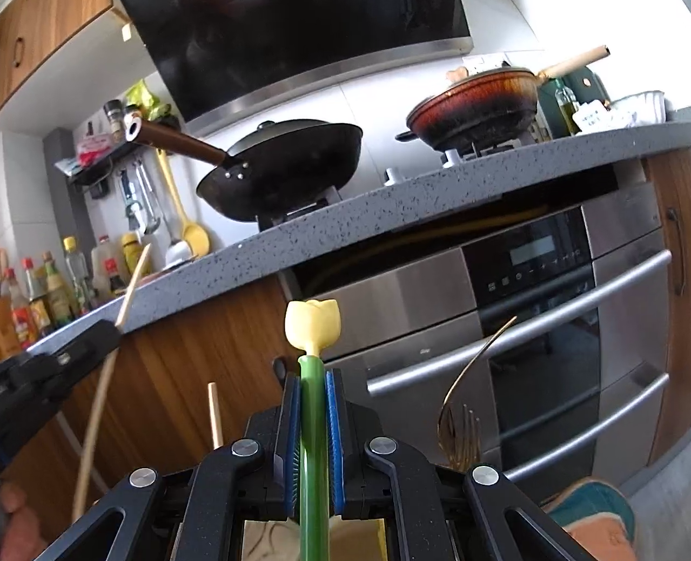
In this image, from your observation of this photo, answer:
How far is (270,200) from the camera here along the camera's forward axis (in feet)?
1.899

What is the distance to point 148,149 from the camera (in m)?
0.832

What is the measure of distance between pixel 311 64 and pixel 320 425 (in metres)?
0.953

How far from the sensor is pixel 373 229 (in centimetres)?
32.9

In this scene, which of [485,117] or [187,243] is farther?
[187,243]

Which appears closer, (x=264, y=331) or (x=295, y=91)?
(x=264, y=331)

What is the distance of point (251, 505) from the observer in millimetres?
62

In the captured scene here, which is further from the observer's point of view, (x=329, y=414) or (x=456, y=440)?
(x=456, y=440)

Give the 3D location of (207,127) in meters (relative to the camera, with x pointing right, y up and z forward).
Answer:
(-0.388, 0.452, 0.835)

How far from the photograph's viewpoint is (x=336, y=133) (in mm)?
555

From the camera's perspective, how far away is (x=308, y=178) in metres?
0.579

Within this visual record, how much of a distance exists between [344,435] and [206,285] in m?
0.294

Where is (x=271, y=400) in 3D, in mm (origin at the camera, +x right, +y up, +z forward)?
(-89, -147, 382)

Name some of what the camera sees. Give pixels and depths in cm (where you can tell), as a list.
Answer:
- slanted wooden chopstick [98,414]
- gold fork [462,424]: 39.0 cm
- green-handled utensil [313,527]: 8.7 cm

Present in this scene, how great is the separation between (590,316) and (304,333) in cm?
43.5

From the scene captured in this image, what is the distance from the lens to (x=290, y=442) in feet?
0.262

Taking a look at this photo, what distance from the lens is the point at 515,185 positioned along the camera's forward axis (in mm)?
323

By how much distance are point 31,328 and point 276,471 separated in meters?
0.916
